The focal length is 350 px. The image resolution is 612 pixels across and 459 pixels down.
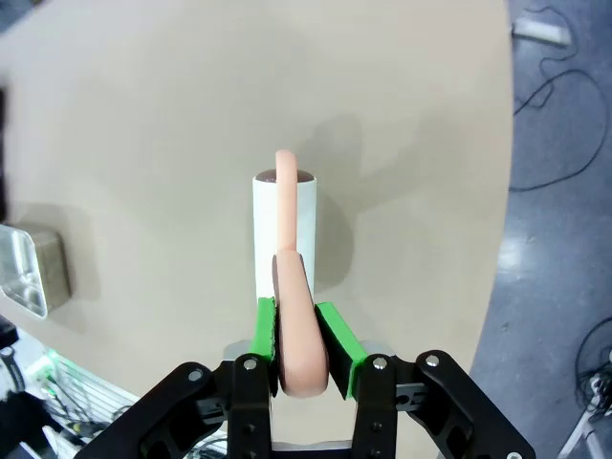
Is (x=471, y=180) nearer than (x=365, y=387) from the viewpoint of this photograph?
No

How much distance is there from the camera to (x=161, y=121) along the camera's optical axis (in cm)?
31.0

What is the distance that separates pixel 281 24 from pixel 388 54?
0.095 metres

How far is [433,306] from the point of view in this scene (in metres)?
0.274

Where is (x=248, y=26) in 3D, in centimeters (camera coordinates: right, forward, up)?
(-5.2, 26.4, 18.4)

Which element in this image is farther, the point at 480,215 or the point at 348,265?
the point at 348,265

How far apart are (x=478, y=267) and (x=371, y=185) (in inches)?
4.33

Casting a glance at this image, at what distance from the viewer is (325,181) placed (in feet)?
0.909

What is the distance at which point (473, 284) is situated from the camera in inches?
10.23

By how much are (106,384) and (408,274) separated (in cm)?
76.3

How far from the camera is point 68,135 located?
14.07 inches

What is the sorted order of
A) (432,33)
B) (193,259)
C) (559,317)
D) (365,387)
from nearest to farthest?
(365,387) → (432,33) → (193,259) → (559,317)

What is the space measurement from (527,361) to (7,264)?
156.0 centimetres

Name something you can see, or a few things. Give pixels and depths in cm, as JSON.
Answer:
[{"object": "roller", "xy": [283, 225], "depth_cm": 19.3}]

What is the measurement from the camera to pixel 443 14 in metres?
0.217

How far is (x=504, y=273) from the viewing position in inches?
41.45

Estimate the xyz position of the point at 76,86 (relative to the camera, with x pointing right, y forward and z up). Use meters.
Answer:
(-0.288, 0.338, 0.187)

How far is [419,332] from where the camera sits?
282 mm
